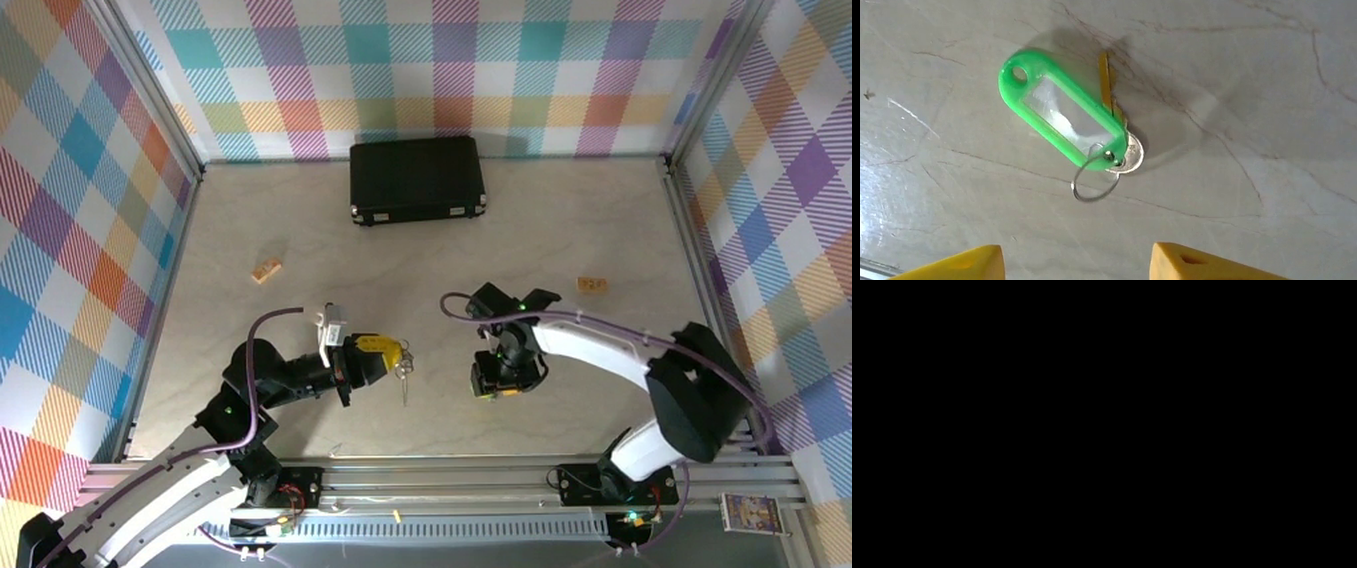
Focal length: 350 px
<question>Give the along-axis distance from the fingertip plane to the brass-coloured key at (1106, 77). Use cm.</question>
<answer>3.4 cm</answer>
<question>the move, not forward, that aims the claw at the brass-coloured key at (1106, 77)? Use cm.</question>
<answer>right by 0.9 cm; up by 4.1 cm</answer>
